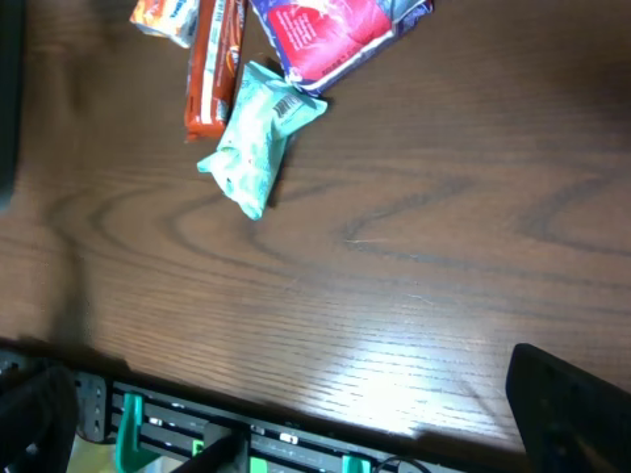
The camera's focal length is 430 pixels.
[request] Distance of the point at (552, 197) from the lens, in mm? Return JSON.
[reply] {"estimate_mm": 310}
[request] depth from camera for the point at (272, 386)
In mm, please. Return JSON.
[reply] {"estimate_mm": 385}
[request] Checking: how far is the point at (316, 396) from the point at (151, 270), in mm? Return JSON.
[reply] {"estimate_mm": 216}
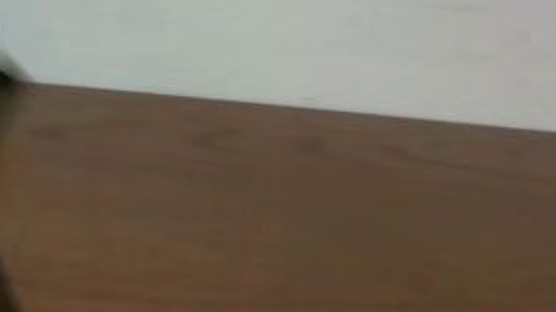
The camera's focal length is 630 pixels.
[request] Distance of the point at (145, 39) from the lens, in mm? Return JSON.
[reply] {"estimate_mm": 587}
[request] depth from camera for the point at (266, 66)
In mm, please. Return JSON.
[reply] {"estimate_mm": 613}
[request] Checking: how far is the point at (301, 66) from the point at (541, 168), in mm? Return JSON.
[reply] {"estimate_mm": 229}
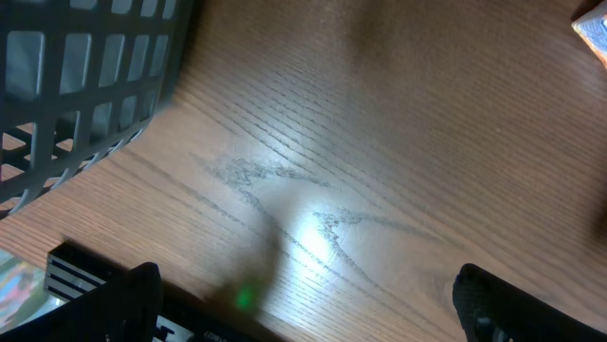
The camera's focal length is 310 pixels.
[request] Distance of the point at (215, 152) from the lens, in mm? Return JSON.
[reply] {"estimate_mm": 268}
[request] depth from camera for the point at (308, 282)
In mm, please. Return JSON.
[reply] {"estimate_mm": 301}
[request] Checking: how far is the point at (215, 152) from the point at (308, 282), in mm? Return JSON.
[reply] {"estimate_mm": 152}
